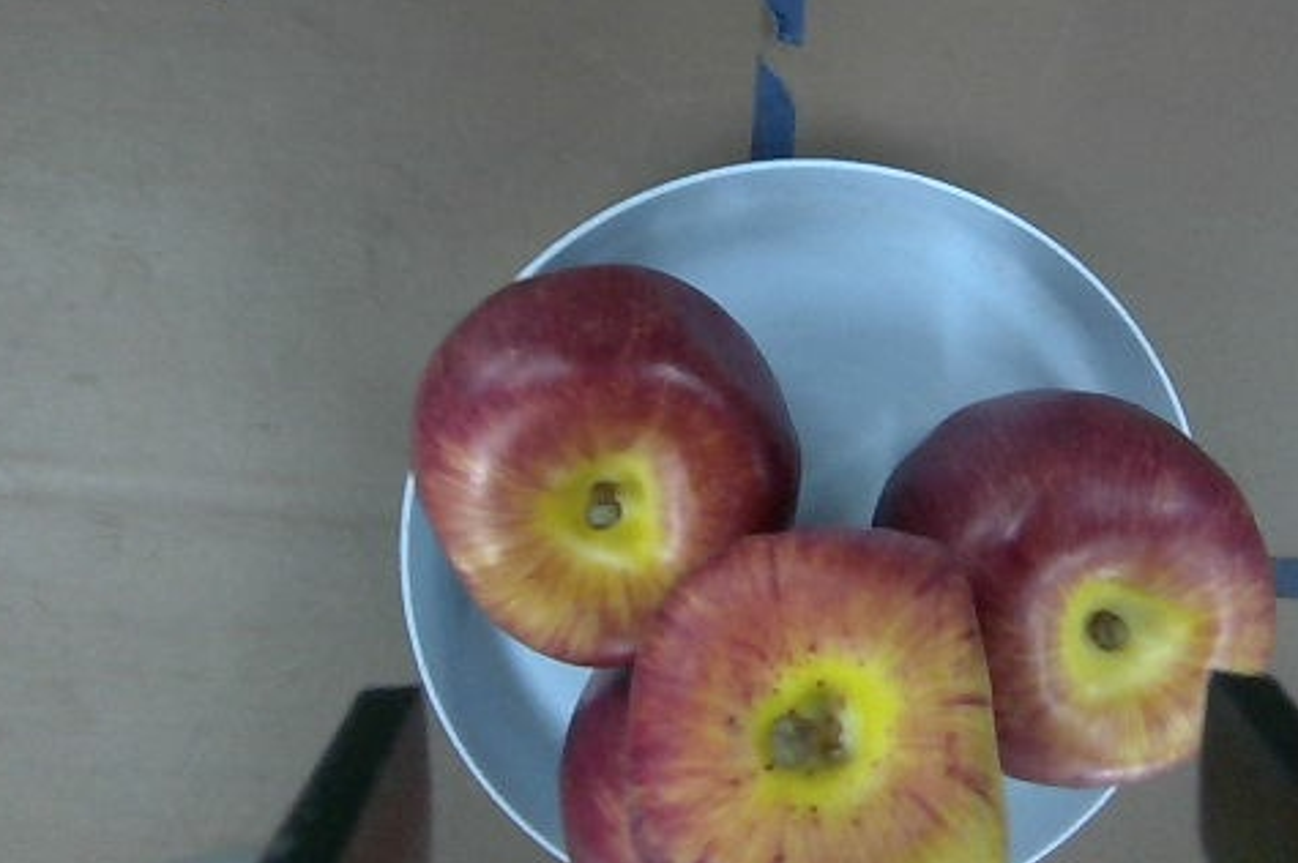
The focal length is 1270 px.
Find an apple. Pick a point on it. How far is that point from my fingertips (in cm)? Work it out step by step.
Where the fingertips would meet: pixel (807, 712), depth ≈ 16.0 cm
Apple: pixel (1110, 550), depth ≈ 23.4 cm
Ahead = object depth − fingertip depth = 23.4 − 16.0 = 7.4 cm
Right of the fingertips ≈ 6.1 cm
Down from the fingertips ≈ -0.3 cm
Distance = √(ahead² + right² + down²) = √(7.4² + 6.1² + (-0.3)²) = 9.6 cm
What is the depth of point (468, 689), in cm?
29.5
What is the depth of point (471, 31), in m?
0.288
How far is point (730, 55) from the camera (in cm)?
28.9
